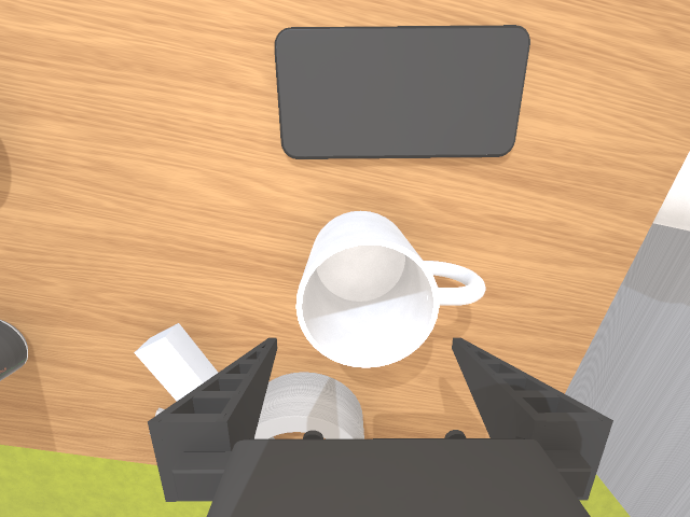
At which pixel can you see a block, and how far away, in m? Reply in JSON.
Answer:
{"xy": [176, 361], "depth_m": 0.237}

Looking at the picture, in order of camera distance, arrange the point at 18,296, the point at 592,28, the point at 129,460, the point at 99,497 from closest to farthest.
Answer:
the point at 592,28 → the point at 18,296 → the point at 129,460 → the point at 99,497

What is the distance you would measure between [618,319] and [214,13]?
550 mm

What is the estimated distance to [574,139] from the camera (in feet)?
0.678

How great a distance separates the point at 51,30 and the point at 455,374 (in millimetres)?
372

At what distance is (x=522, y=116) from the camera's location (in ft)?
0.663

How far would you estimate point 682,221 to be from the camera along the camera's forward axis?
270mm

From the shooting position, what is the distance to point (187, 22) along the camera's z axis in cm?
18.5

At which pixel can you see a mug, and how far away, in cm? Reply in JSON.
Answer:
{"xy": [373, 292], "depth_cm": 23.7}

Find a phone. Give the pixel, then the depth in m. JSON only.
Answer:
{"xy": [400, 91], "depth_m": 0.190}

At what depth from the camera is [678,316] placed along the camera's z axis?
0.344 meters

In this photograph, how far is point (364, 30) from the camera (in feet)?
0.589

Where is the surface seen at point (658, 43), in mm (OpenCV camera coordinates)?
(193, -133, 189)

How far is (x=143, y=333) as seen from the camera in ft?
0.827

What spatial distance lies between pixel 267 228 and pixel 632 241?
271 mm

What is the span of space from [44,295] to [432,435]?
0.350m

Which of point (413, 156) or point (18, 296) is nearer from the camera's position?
point (413, 156)

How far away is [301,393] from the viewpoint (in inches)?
9.48

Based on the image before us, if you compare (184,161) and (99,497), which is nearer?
(184,161)

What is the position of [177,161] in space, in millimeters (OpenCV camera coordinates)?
(-115, -67, 210)
